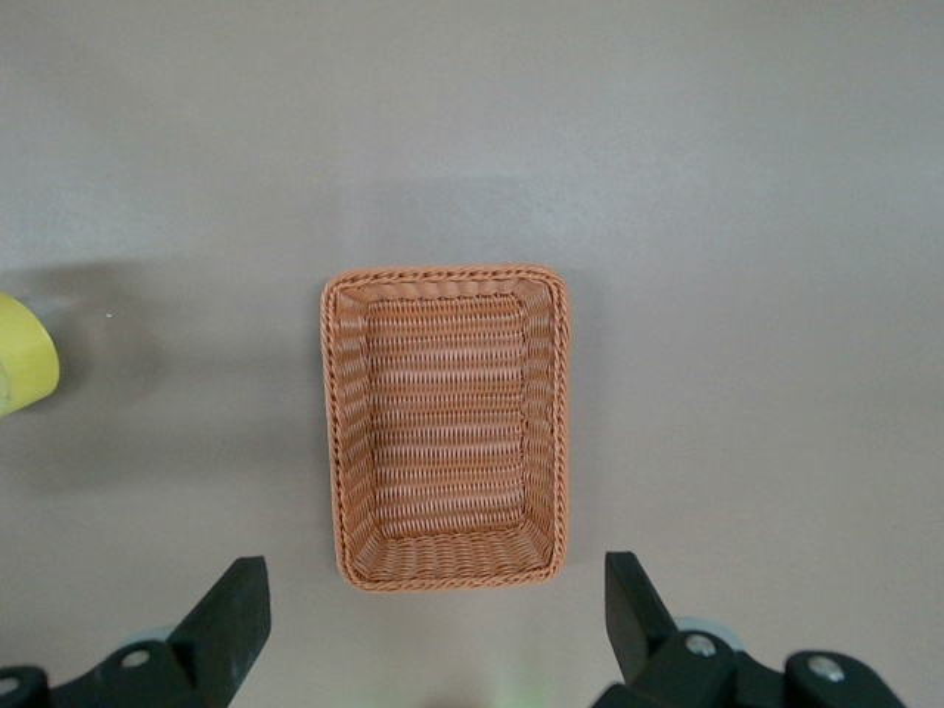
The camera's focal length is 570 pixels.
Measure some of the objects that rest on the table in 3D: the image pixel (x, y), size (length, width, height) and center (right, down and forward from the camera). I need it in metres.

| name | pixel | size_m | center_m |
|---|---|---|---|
| brown wicker basket | [446, 387] | [0.343, 0.245, 0.057] | [-0.027, 0.082, 0.607] |

